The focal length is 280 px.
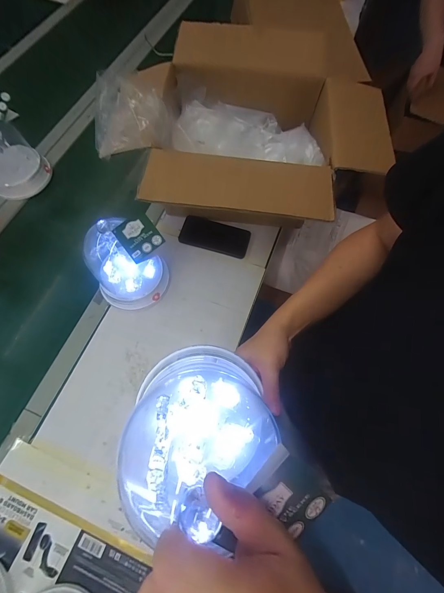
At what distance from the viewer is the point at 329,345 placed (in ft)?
1.47

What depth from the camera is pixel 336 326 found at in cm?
44.3

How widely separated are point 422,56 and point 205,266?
1.10m

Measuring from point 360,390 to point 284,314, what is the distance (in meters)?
0.18

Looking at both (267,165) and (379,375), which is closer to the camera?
(379,375)

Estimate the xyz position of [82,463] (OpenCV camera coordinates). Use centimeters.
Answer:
(-25.8, 30.7, 52.2)

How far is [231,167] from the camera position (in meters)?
0.56

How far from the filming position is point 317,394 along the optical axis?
445mm

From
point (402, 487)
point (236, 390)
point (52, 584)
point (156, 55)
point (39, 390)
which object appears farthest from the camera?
point (156, 55)

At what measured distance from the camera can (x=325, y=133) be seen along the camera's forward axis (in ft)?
2.54

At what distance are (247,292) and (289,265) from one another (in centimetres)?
42.2

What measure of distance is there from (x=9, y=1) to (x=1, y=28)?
0.13m

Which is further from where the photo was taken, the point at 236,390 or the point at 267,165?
the point at 267,165

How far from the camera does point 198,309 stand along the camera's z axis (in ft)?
2.09

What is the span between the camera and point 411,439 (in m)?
0.39

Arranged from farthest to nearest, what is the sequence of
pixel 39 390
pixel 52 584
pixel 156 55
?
pixel 156 55
pixel 39 390
pixel 52 584

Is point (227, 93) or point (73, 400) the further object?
point (227, 93)

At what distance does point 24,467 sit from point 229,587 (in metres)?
0.57

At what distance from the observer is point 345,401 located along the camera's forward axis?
0.43 m

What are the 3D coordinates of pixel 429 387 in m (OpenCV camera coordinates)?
(0.292, 0.128, 0.397)

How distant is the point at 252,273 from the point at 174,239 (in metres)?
0.21

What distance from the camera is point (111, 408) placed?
55.2 cm

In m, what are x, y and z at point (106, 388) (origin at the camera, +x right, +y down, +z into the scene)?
(-0.231, 0.184, 0.564)
